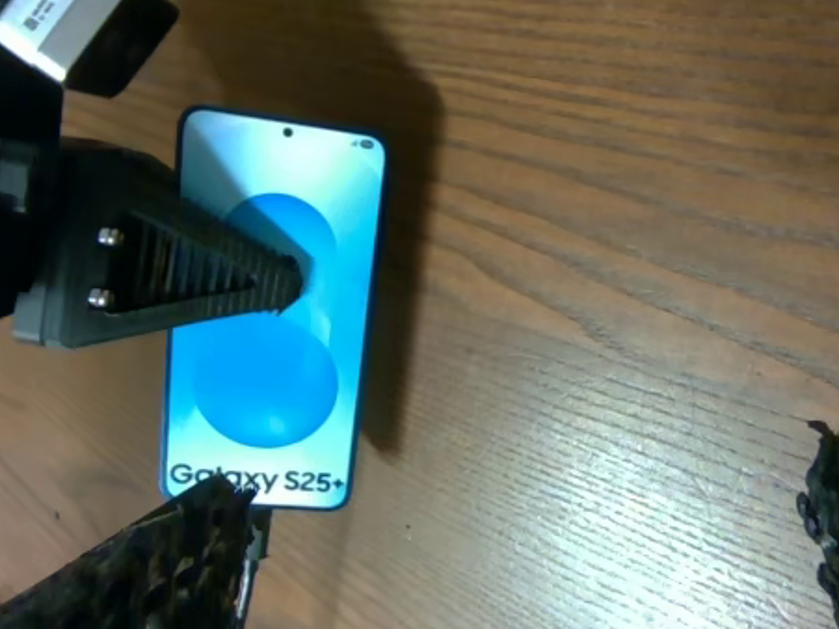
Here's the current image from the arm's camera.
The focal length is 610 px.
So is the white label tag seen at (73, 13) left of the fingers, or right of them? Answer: Left
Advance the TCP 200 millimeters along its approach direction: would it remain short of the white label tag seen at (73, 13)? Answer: No
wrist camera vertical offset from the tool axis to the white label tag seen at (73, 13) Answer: 72 millimeters up
